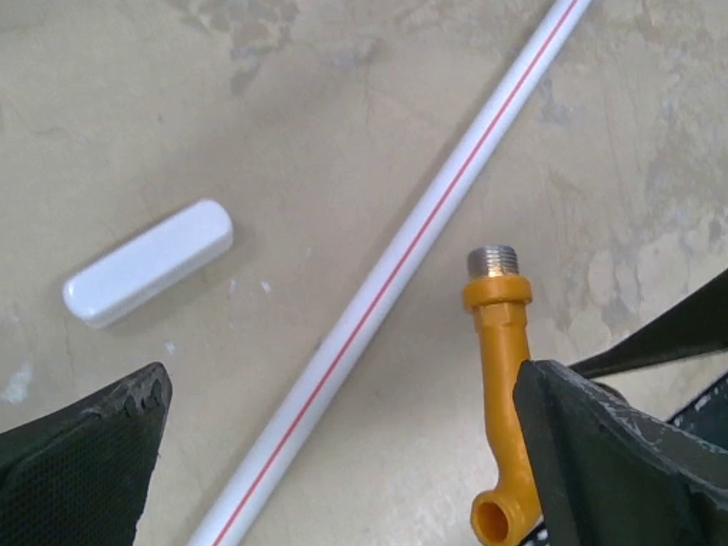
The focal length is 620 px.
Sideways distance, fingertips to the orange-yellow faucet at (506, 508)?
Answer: Right by 4.8 centimetres
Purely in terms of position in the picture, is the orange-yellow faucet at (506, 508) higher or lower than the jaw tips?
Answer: Lower
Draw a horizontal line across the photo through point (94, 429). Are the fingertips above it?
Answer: Yes
